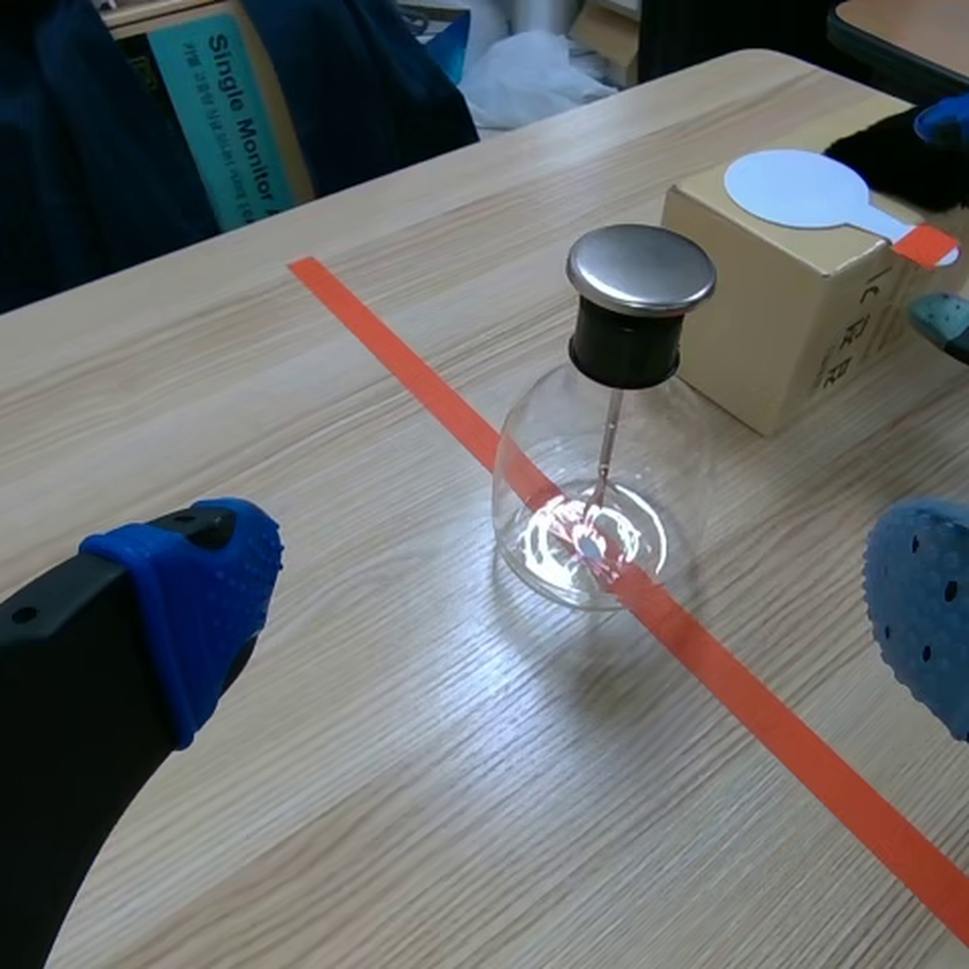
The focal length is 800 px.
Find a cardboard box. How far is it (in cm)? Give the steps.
Position in the image: (196, 51)
Edge pixels: (176, 124), (273, 70)
Size in the image = sqrt((273 - 176)^2 + (124 - 70)^2) = 111 px
Actual size: about 7.9 cm
Distance from the camera = focal length * actual size / size in the image = 800 * 7.9 / 111 = 56.9 cm
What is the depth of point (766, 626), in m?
0.348
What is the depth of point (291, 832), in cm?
29.4
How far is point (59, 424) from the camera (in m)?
0.430
